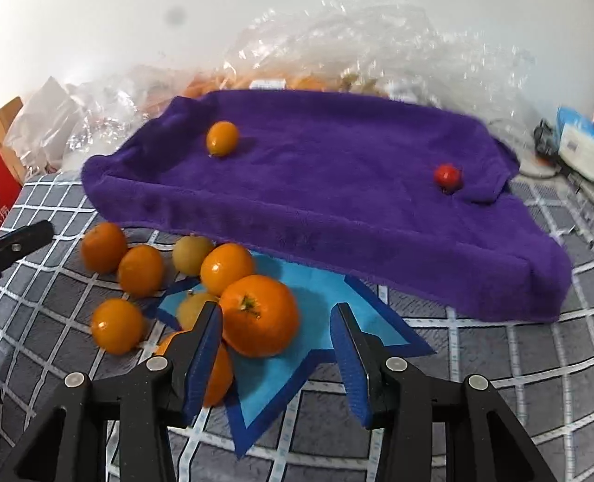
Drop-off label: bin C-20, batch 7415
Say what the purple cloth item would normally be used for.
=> Drying or wiping things
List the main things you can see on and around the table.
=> Orange fruits, small red fruit, purple cloth, blue star shape, clear plastic bags, black gripper fingers
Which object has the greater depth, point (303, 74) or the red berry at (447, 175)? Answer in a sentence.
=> It would be point (303, 74).
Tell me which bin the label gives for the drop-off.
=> C-20
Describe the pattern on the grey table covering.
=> It has a grid of pale crisscrossing lines over dark grey.
